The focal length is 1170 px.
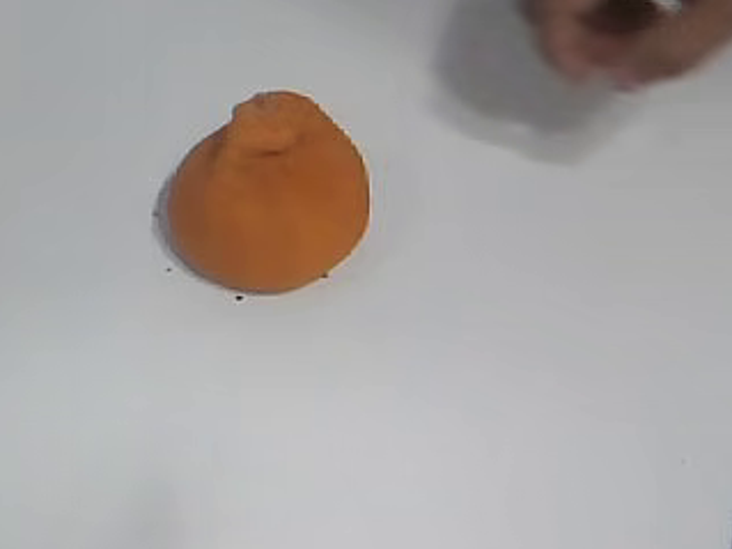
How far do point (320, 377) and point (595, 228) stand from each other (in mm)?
142

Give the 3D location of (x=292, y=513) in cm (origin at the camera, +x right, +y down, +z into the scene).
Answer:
(-2.5, 8.0, 40.0)

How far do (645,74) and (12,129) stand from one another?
0.920ft

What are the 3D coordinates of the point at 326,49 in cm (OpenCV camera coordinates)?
(-2.0, -11.3, 58.4)

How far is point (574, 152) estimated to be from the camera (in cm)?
53.6

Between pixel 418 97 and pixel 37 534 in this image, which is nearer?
pixel 37 534

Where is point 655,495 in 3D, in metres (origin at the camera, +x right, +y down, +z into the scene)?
(0.099, 0.075, 0.412)

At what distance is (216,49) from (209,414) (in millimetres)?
225

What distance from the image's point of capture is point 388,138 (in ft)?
1.762

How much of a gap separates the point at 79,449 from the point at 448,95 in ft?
0.823

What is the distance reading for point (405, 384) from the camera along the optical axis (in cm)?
44.1

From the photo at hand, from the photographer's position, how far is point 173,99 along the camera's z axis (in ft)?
1.808

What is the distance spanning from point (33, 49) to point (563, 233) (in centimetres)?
27.5

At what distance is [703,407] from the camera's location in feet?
1.440

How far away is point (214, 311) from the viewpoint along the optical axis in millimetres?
462

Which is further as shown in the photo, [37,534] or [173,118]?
[173,118]

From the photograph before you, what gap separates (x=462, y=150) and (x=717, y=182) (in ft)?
0.368

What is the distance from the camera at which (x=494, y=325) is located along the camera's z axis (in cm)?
46.2

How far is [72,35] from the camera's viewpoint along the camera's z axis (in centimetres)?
58.4

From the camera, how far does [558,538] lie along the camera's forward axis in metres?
0.398
